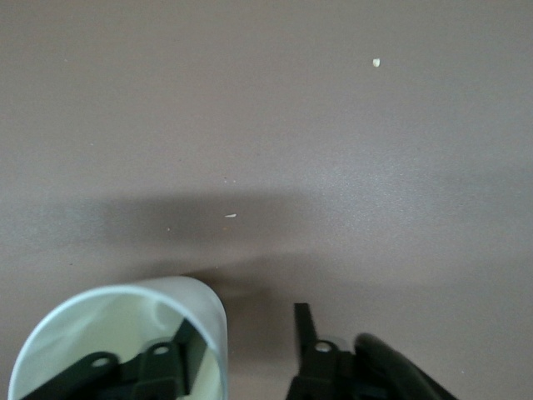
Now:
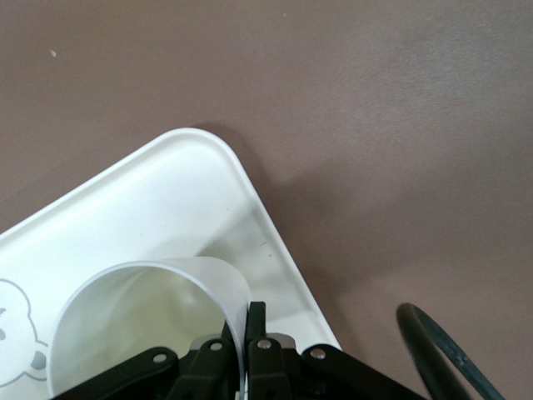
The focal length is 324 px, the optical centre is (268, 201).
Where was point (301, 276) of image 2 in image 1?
out of view
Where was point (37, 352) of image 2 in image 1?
out of view
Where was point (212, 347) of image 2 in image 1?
on the gripper
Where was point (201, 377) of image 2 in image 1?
on the gripper
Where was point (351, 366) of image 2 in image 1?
on the gripper
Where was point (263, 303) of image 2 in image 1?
on the gripper
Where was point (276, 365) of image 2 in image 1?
on the gripper
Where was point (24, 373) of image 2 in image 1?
out of view
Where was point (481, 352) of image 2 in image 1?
out of view
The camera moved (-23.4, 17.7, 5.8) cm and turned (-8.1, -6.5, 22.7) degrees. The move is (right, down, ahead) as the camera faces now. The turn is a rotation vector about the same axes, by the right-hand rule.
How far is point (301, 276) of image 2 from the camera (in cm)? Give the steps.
Same point in image 1: out of view, so can't triangulate
Depth: about 19.8 cm
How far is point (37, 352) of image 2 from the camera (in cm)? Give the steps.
Same point in image 1: out of view, so can't triangulate
Depth: about 23.6 cm
